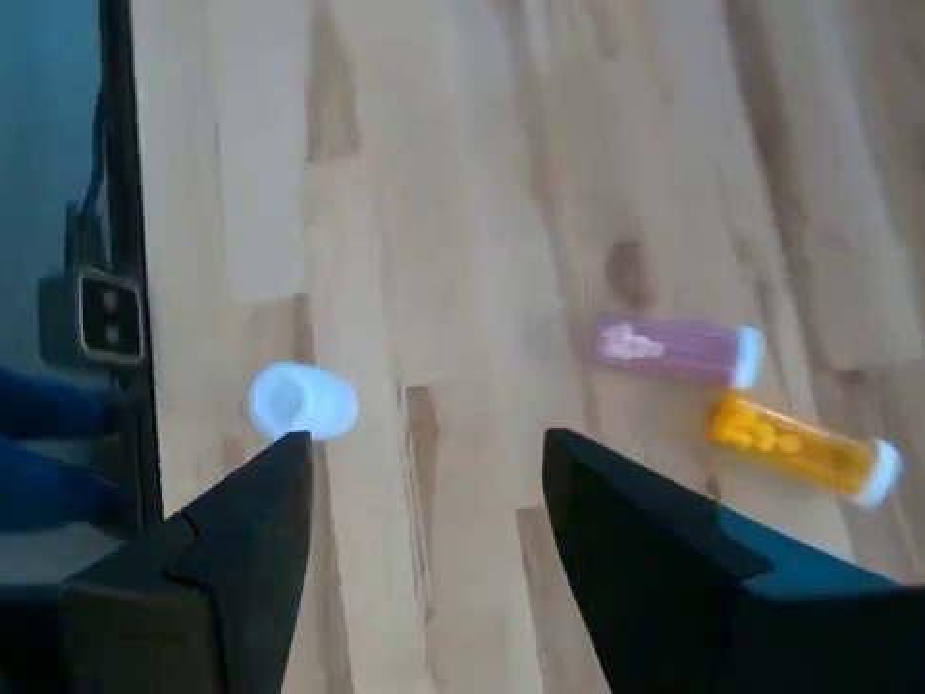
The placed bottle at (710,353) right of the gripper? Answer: yes
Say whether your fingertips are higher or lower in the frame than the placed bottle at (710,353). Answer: lower
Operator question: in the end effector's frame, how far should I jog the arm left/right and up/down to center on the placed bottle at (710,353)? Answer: right 13.6 cm / down 4.4 cm
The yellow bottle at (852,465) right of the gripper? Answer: yes
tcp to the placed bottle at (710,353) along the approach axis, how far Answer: 16.1 cm
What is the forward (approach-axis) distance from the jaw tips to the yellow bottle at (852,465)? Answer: 12.2 cm
